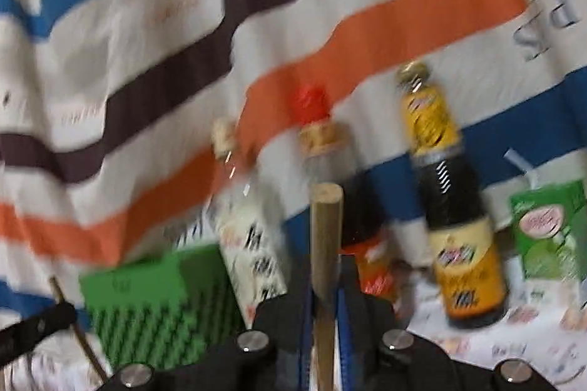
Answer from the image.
Of the two, the green drink carton at x=552, y=228 and the red-capped bottle at x=330, y=157, which is closest to the camera?

The green drink carton

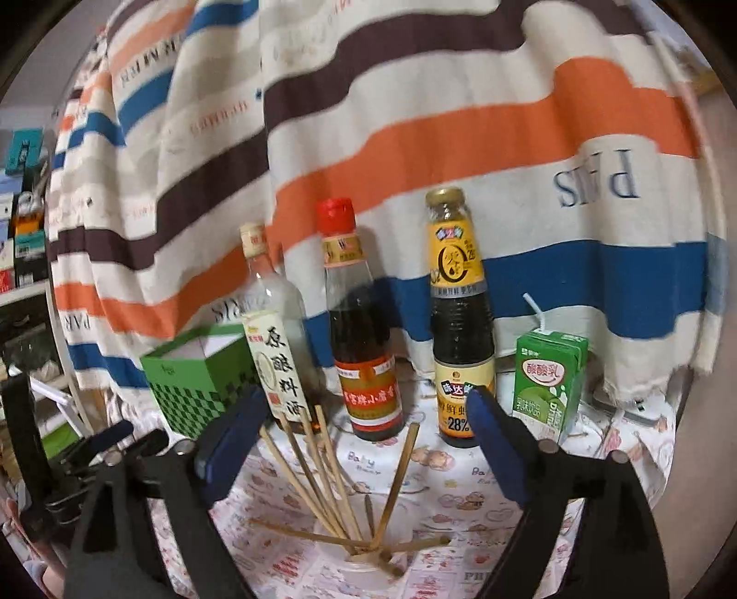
Of the two, the green drink carton at x=551, y=358 and the green checkered box at x=198, y=373, which is closest to the camera?

The green drink carton

